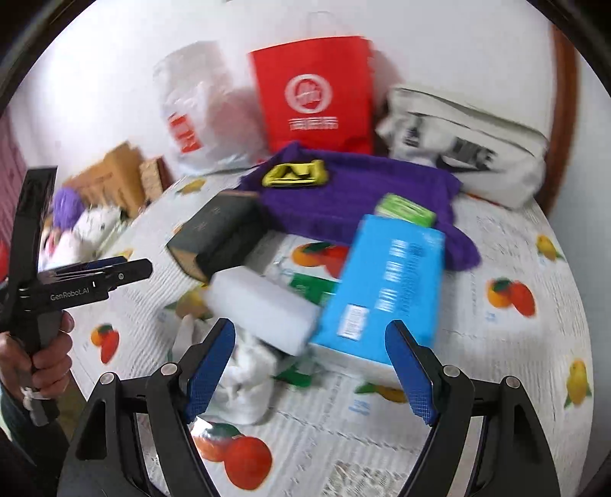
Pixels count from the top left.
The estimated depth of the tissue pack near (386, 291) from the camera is 0.174 m.
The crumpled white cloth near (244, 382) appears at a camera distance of 0.158 m.
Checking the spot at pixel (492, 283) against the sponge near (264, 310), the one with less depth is the sponge near (264, 310).
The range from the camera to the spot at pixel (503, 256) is 0.249 m.
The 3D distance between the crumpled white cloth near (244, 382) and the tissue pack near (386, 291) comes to 0.130 m.
